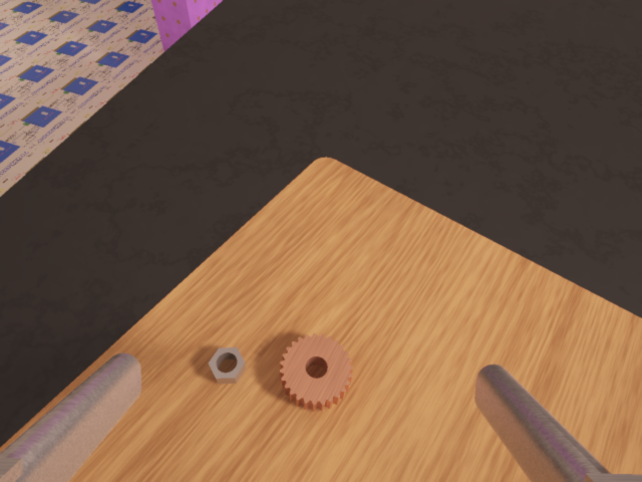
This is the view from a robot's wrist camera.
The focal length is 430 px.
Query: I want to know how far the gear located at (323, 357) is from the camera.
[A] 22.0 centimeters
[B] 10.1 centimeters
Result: A
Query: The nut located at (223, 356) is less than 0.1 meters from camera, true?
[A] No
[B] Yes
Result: A
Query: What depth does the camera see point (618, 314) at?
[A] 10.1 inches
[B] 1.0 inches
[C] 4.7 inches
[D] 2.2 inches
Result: A
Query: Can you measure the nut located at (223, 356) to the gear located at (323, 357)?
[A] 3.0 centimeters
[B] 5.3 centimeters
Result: B
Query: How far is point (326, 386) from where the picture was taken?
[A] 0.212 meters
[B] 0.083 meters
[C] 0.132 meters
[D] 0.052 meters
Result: A
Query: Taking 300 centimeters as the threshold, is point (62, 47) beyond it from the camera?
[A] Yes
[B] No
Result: B
